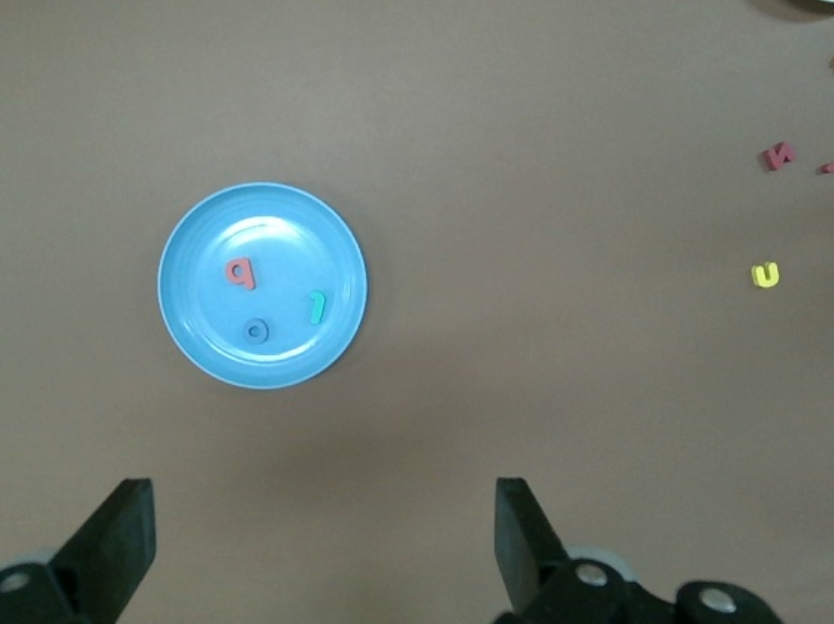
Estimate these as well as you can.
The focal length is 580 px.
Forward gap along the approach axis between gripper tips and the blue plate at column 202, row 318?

40.0 centimeters.

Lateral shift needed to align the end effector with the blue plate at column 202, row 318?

Left: 14.7 centimeters.

